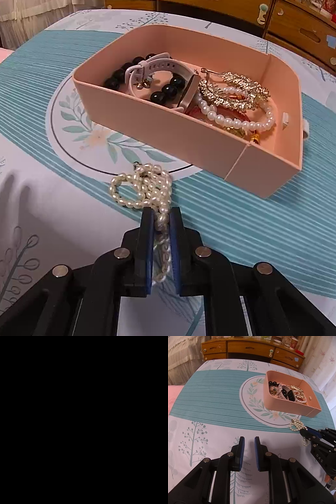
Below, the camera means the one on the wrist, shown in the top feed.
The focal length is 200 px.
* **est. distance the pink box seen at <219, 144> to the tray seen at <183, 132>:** 24 mm
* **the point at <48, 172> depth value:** 144 mm
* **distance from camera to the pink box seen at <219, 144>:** 118 mm
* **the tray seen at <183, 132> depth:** 124 mm
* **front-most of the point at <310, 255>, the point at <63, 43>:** the point at <310, 255>
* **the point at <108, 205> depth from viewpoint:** 134 mm
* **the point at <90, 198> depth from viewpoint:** 136 mm
